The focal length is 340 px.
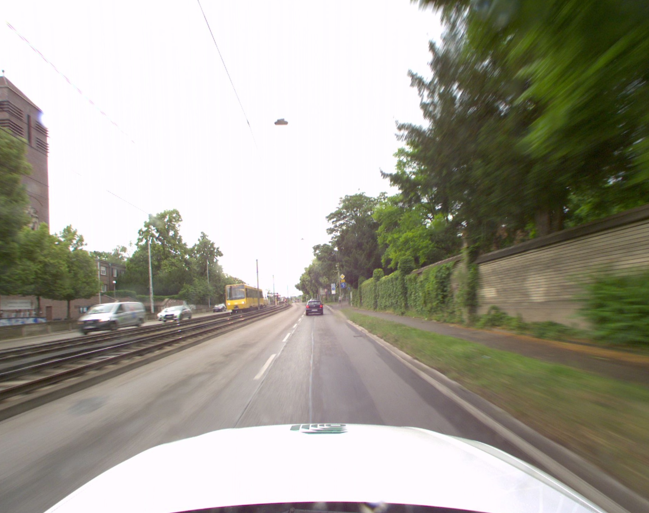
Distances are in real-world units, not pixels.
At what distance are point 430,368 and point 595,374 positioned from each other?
2.56m

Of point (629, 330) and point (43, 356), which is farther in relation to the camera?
point (43, 356)

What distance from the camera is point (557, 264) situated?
8.96 metres

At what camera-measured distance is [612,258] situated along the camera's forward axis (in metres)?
7.45

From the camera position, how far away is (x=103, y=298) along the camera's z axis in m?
48.4

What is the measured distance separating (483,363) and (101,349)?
11.9 metres

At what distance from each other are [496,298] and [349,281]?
27.8 m

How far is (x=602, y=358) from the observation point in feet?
20.8

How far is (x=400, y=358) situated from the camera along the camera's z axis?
809cm

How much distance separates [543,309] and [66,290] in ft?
146

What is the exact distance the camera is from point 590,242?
802cm

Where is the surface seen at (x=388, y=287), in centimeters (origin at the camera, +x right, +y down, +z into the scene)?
(467, 232, 2531)

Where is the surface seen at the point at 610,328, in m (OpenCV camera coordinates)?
(5.75, 1.45, 6.94)

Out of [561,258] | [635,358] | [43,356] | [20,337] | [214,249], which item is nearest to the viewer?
[635,358]

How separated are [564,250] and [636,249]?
1.87m

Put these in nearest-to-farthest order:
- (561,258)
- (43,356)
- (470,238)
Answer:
(561,258)
(43,356)
(470,238)

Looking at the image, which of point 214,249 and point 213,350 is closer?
point 213,350

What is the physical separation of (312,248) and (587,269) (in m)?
45.1

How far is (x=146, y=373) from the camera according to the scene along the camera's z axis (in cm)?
729

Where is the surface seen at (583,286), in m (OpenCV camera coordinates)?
(5.64, 0.68, 7.61)

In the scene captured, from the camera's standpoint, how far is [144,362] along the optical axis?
26.8 ft

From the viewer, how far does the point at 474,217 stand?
411 inches

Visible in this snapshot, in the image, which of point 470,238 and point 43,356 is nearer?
point 43,356
